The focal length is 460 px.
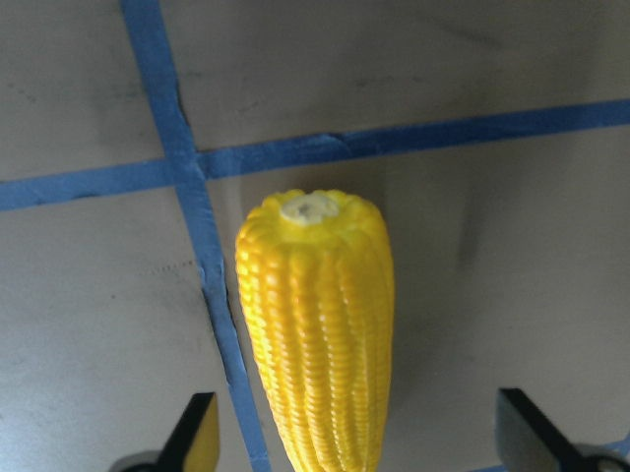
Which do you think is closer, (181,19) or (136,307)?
(181,19)

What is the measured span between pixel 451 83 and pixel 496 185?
46 mm

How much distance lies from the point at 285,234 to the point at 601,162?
0.127 metres

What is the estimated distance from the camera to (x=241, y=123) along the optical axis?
0.144 meters

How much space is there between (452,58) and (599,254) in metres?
0.118

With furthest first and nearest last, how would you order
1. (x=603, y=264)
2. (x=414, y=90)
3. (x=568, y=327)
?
(x=568, y=327) → (x=603, y=264) → (x=414, y=90)

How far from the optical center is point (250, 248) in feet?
0.440

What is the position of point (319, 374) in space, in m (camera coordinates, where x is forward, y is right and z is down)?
(0.145, 0.000, 0.044)

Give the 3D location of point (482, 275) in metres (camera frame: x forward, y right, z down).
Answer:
(0.196, 0.070, 0.018)

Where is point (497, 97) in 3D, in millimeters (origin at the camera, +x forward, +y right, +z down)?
(151, 59, -46)

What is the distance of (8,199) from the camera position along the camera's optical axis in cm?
14.6

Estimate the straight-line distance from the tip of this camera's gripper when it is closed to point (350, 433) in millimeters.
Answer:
16

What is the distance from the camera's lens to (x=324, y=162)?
0.156 metres

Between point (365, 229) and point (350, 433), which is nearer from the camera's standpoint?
point (365, 229)

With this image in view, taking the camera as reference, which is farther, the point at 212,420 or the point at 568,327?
the point at 568,327

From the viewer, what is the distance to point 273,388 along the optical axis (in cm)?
16.1

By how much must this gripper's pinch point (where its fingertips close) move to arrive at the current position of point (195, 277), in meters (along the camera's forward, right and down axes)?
(0.014, -0.059, -0.042)

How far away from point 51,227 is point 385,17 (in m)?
0.128

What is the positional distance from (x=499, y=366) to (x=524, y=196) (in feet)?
0.333

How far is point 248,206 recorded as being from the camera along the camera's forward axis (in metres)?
0.161

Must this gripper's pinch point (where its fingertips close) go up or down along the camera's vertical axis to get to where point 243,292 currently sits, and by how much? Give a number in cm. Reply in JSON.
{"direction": "up", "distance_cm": 4.1}

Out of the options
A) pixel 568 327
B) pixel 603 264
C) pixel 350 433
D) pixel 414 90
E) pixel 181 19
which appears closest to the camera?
pixel 181 19

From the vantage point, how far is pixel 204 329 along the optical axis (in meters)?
0.190

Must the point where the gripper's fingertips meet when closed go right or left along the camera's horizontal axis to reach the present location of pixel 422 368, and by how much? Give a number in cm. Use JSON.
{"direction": "right", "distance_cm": 3.9}

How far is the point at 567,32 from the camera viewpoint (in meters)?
0.143

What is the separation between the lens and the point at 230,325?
19.1cm
